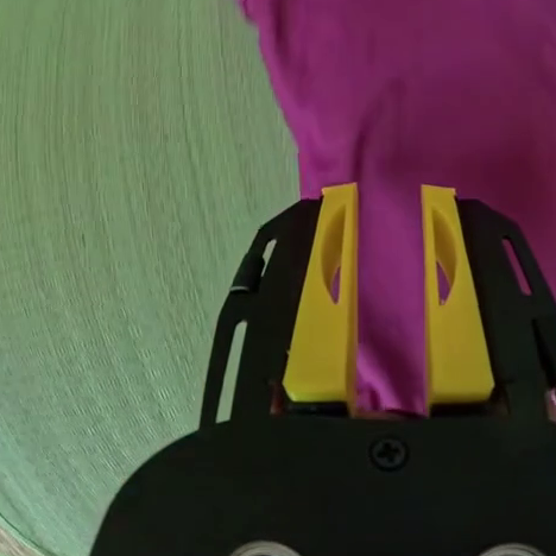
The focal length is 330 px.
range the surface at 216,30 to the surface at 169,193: 11.7 centimetres.
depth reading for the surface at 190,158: 20.9 centimetres.
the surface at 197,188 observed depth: 21.2 centimetres.
